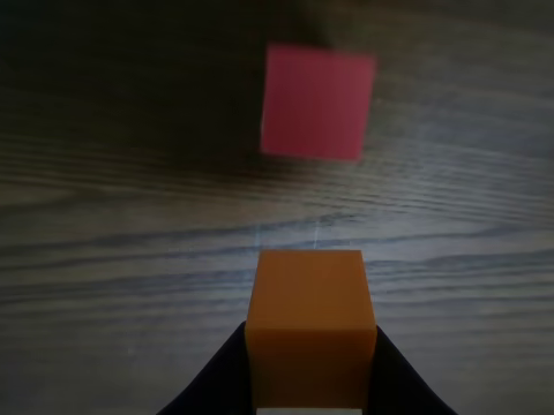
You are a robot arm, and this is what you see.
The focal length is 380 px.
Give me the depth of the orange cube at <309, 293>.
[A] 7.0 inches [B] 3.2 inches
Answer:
B
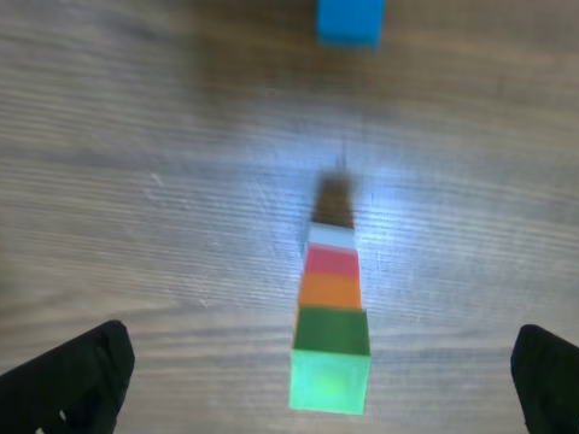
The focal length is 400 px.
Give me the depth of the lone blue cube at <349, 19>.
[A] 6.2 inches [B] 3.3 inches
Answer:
A
